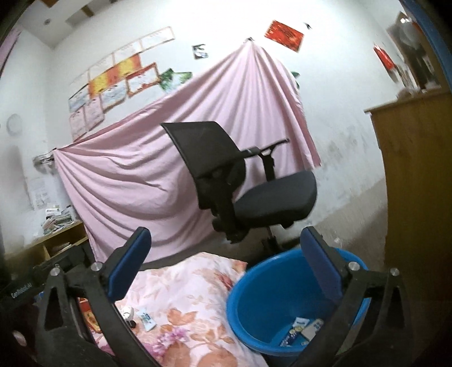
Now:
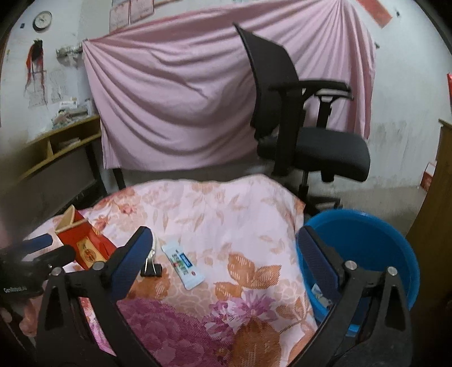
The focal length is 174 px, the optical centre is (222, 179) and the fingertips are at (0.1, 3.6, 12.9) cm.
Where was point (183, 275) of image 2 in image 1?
[145, 324]
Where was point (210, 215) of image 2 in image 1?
[162, 289]
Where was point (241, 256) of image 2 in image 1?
[175, 309]
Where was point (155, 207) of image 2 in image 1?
[132, 290]
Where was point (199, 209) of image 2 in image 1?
[156, 287]
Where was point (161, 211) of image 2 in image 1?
[135, 292]
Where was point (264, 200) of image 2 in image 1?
[194, 272]
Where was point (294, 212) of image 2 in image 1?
[232, 272]
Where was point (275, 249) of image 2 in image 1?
[195, 302]
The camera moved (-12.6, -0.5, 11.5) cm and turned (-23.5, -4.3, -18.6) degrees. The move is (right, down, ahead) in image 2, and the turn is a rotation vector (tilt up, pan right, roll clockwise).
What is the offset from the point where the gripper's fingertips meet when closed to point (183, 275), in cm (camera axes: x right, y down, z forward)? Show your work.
In image 1: (145, 324)
Lens distortion: too large to triangulate
Depth by eye ≈ 15.9 cm
Right of the camera ≈ -4.1 cm
Down from the camera ≈ 10.1 cm
Offset = (right, down, depth) - fingertips = (-4.1, 10.1, 15.9) - (0.1, 3.6, 12.9) = (-4.2, 6.5, 3.0) cm
Would closing now pinch that exact spot? no
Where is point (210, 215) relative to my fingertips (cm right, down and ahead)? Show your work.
In image 1: (162, 289)
Lens distortion: too large to triangulate
Depth by eye ≈ 24.1 cm
Right of the camera = (x - centre x) × depth / focal length = (210 - 222) × 24.1 / 174 = -1.7 cm
Down from the camera = (y - centre y) × depth / focal length = (215 - 179) × 24.1 / 174 = 5.0 cm
Offset = (right, down, depth) - fingertips = (-1.7, 5.0, 24.1) - (0.1, 3.6, 12.9) = (-1.8, 1.4, 11.2) cm
Would closing now pinch that exact spot? no
